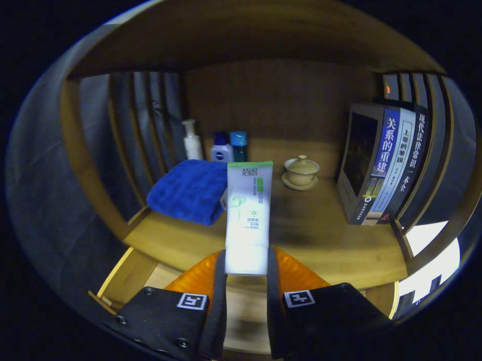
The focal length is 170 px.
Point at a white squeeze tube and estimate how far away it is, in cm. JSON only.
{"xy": [249, 174], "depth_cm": 14.2}
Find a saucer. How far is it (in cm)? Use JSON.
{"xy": [313, 184], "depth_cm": 39.3}
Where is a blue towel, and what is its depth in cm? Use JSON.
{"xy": [186, 193], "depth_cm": 31.6}
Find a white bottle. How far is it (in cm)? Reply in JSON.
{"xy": [193, 140], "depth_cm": 43.1}
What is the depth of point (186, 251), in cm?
25.3
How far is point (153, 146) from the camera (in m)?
0.34
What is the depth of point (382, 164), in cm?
19.0
